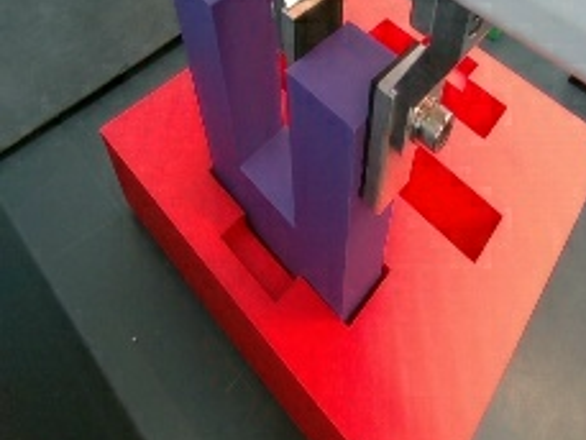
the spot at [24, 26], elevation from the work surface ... 4.2 centimeters
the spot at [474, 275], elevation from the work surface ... 5.3 centimeters
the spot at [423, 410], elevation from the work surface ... 5.3 centimeters
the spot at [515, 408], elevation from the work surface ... 0.0 centimeters
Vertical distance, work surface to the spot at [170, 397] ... 0.0 centimeters
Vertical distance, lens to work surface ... 22.3 centimeters
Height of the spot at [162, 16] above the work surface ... 1.9 centimeters
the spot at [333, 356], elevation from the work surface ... 5.3 centimeters
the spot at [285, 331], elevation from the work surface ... 5.3 centimeters
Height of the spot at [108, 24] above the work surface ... 2.8 centimeters
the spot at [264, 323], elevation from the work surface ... 5.3 centimeters
